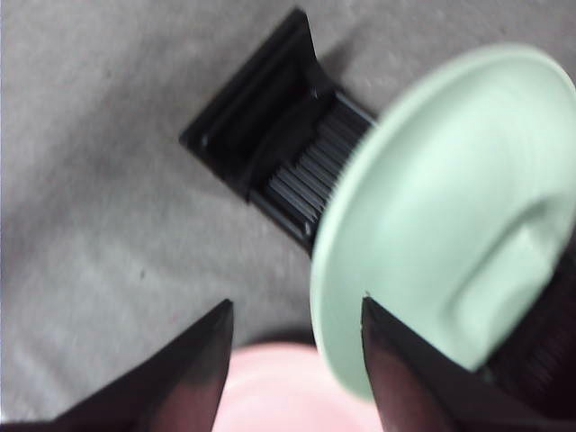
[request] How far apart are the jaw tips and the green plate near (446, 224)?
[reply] 148 mm.
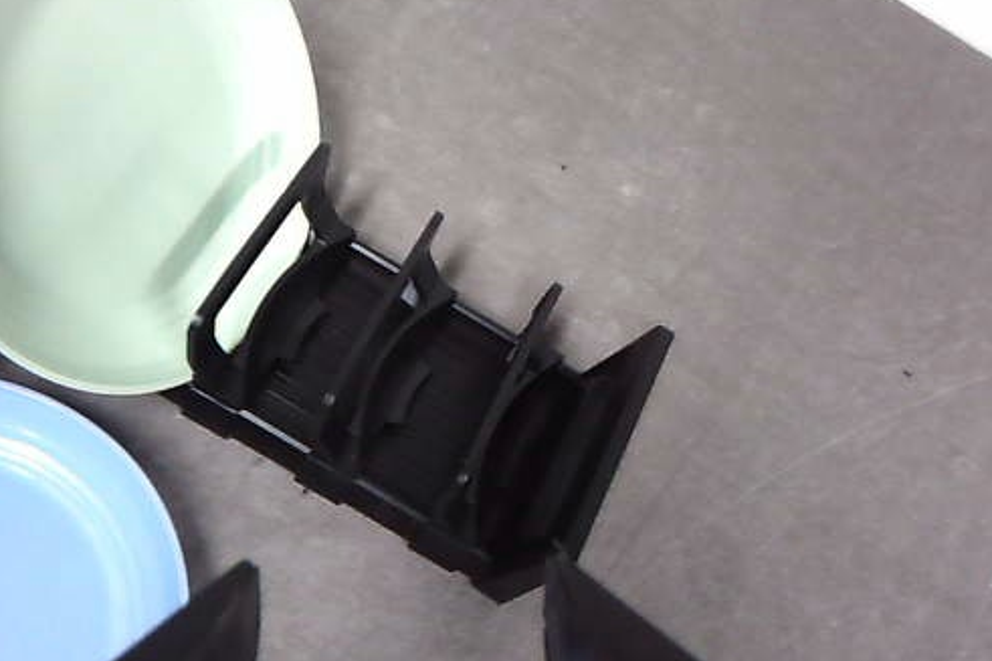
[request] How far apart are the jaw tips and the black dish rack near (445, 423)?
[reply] 303 mm.
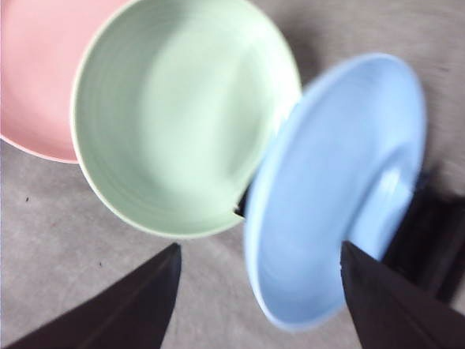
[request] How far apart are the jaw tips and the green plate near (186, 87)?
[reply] 207 mm.
